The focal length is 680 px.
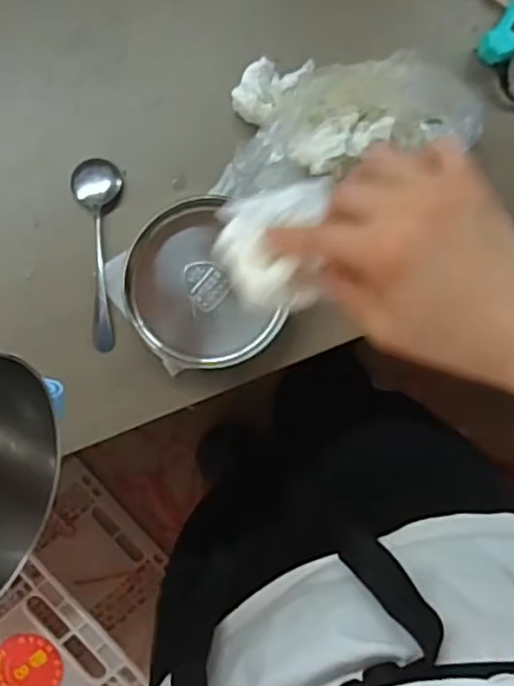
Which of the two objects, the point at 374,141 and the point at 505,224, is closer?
the point at 505,224

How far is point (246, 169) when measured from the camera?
0.48 metres

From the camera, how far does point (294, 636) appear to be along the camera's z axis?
1.233 feet

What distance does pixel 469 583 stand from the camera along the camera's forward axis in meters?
0.39

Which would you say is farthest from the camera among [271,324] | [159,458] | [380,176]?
[159,458]

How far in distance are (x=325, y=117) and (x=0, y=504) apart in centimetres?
37.7

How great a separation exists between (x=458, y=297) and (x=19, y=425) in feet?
0.80

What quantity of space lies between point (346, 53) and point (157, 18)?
0.16 meters

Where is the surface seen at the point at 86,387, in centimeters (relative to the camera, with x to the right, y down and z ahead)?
(-14.6, 3.9, 55.7)

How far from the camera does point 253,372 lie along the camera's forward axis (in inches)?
22.23

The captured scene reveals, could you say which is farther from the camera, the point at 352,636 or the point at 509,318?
the point at 352,636

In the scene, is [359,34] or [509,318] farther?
[359,34]

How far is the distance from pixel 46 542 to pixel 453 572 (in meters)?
1.08

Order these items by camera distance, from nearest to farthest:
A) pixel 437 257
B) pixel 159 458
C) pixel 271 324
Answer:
pixel 437 257 → pixel 271 324 → pixel 159 458

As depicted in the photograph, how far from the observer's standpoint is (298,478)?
0.72 meters

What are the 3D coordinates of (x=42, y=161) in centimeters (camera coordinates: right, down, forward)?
(-18.1, -15.1, 55.6)

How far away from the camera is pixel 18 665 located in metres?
0.82

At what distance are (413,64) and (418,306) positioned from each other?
11.40 inches

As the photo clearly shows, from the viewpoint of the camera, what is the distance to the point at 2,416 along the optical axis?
0.37m

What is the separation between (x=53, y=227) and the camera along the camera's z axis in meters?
0.55

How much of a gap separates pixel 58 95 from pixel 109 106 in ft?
0.14

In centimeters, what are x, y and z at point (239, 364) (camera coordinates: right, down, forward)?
(-1.7, 1.9, 56.1)

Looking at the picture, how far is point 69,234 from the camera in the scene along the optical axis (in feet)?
1.81
